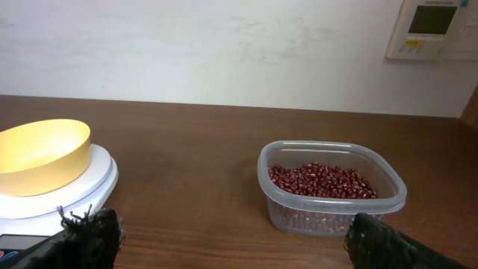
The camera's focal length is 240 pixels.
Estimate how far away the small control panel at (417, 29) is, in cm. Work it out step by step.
True span ≈ 13.7 cm
Endpoints: (394, 29), (460, 29)
Span in pixels = 460 − 394 = 66 px
Depth = focal length × true span / span in pixels = 240 × 13.7 / 66 = 49.8 cm
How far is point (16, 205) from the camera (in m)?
0.268
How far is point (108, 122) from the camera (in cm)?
52.2
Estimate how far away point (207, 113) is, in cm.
58.5
